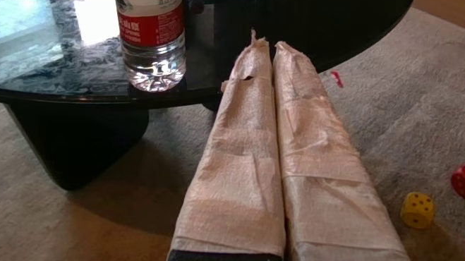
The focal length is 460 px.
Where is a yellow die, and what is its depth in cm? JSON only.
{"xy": [419, 204], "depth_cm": 87.1}
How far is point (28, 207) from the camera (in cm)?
91.0
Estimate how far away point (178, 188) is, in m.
0.953
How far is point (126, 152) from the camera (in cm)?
102.6
